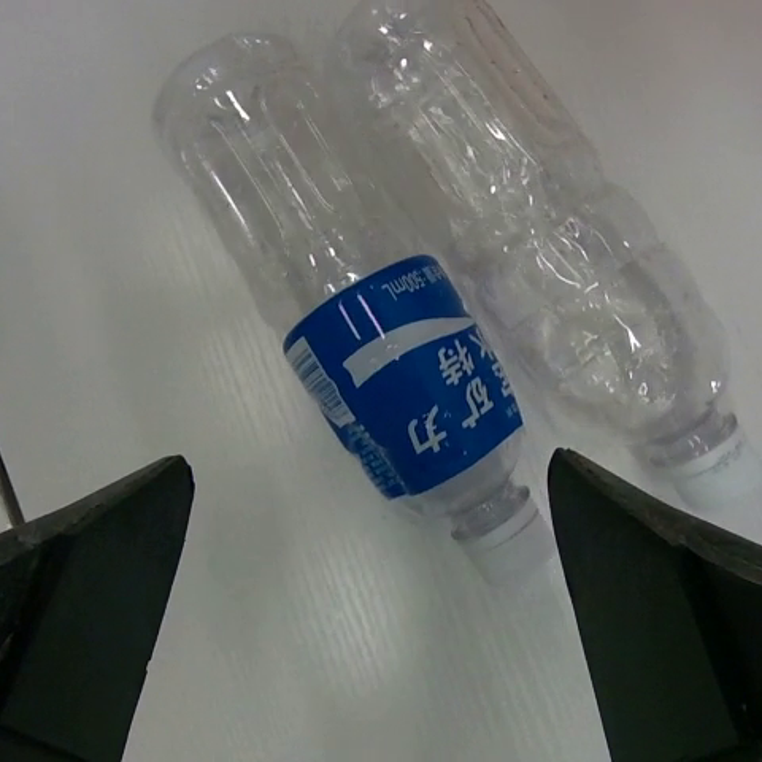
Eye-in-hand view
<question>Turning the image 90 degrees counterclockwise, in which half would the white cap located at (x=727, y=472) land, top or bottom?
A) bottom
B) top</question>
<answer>B)</answer>
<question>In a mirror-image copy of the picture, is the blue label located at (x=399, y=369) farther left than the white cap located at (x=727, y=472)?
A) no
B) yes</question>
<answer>A)</answer>
